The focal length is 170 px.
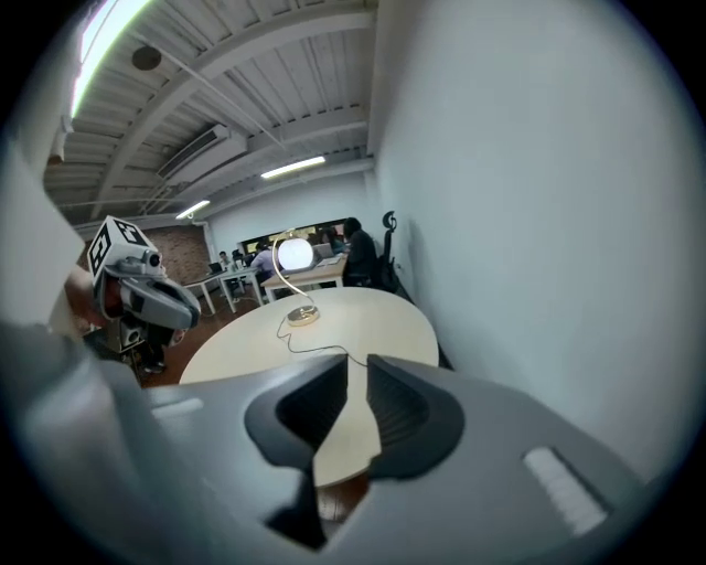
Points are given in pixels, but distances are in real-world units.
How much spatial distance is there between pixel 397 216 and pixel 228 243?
498.7 centimetres

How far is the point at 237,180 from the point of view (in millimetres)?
3344

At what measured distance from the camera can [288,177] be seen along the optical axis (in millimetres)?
3352

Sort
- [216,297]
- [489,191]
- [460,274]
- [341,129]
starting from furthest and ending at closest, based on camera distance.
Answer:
1. [216,297]
2. [341,129]
3. [460,274]
4. [489,191]

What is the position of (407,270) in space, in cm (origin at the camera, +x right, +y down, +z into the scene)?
(67.3, -7.6, 203.2)

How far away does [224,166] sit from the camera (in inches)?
83.51

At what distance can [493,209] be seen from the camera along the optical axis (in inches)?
18.92

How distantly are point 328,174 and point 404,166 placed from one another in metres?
2.51

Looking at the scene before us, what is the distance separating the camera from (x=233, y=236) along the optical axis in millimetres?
4289

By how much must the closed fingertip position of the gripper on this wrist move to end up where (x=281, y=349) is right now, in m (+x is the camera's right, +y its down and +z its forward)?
(-0.251, 0.206, 0.434)

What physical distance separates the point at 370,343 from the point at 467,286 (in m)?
0.61

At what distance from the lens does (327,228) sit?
2.39 metres

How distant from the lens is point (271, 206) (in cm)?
396.7

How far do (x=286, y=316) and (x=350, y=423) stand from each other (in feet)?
2.03

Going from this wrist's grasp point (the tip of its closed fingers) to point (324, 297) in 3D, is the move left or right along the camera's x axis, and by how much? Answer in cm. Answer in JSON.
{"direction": "left", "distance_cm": 16.1}

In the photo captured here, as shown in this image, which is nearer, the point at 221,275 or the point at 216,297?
the point at 221,275

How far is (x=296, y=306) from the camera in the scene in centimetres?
88.1

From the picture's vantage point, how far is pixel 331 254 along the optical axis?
6.958 ft

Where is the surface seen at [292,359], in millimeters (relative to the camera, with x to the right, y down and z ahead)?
(-196, 264, 485)

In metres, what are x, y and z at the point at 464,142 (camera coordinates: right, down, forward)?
(0.468, -0.566, 0.510)

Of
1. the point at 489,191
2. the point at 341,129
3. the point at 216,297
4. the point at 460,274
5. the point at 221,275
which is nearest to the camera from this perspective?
the point at 489,191

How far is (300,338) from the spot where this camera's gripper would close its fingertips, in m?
0.55

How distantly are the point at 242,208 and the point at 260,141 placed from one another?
2.61 metres

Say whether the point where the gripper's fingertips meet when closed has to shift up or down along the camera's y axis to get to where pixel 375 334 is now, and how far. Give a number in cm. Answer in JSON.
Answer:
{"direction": "down", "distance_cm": 14.7}

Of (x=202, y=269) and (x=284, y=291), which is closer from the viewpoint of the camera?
(x=284, y=291)

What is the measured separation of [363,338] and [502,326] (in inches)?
21.60

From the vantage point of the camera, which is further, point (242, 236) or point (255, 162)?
point (242, 236)
